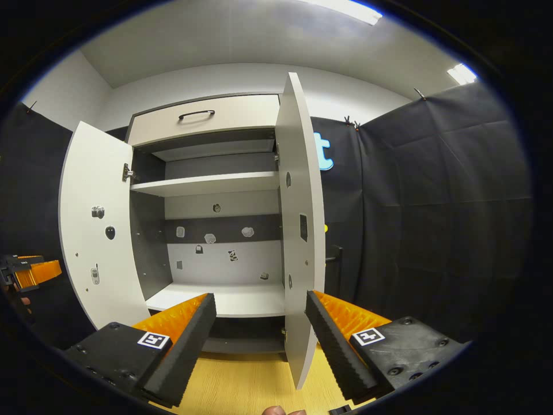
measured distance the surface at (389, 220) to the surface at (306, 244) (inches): 34.0
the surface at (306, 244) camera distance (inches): 10.3
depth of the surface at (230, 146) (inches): 24.4
